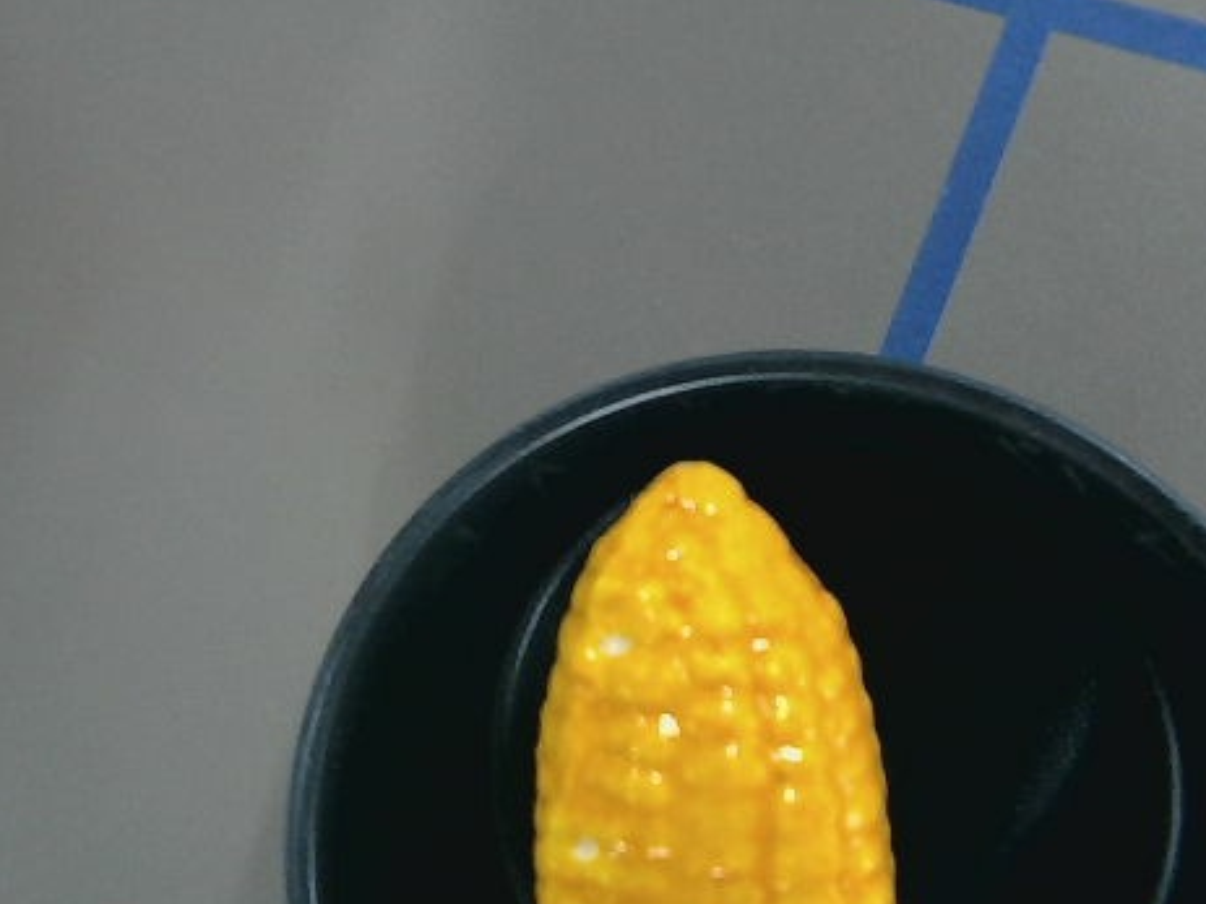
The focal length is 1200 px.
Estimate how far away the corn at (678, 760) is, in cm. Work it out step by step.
True size ≈ 5.4 cm
Edges: (537, 760), (879, 760)
Size in pixels = 879 - 537 = 342 px
Depth = focal length · true size / size in pixels = 1200 · 5.4 / 342 = 18.9 cm
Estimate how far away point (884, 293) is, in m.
0.28
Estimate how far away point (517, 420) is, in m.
0.29
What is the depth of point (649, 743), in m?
0.18
